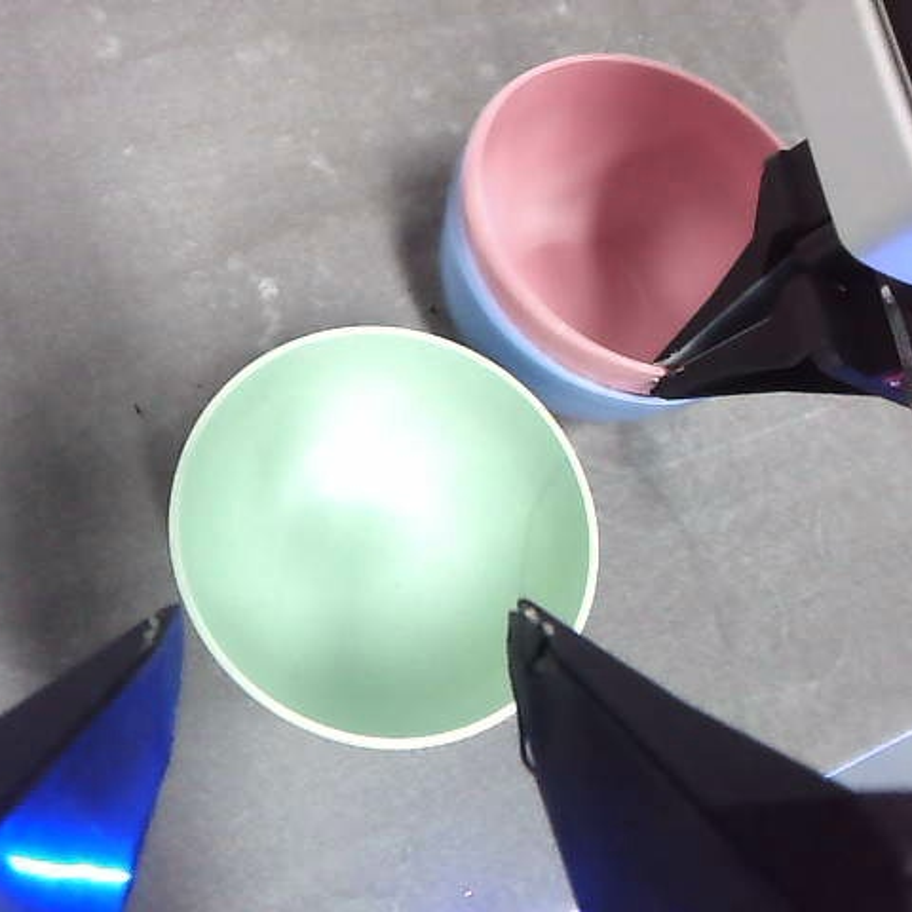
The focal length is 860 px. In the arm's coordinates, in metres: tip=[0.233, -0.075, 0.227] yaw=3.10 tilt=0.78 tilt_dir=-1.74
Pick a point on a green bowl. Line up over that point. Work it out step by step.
Green bowl: at (382, 534)
Spot straight below the gripper: (278, 759)
Gap right in the picture ≈ 0.041 m
Gap up in the picture ≈ 0.089 m
Picture right, in the arm's axes = (cos(yaw), sin(yaw)) = (cos(3.10), sin(3.10)) = (-0.999, 0.042)
Picture up, in the arm's axes = (-sin(yaw), cos(yaw)) = (-0.042, -0.999)
Move = gap right × picture right + gap up × picture up = 0.041 × (-0.999, 0.042) + 0.089 × (-0.042, -0.999) = (-0.045, -0.087) m
New position = tip + move = (0.233, -0.075) + (-0.045, -0.087) = (0.188, -0.162) m
Length of the move = √((-0.045)² + (-0.087)²) = 0.098 m
Lined up before moving (within 0.02 m)? 0.098 ≥ 0.02, so no
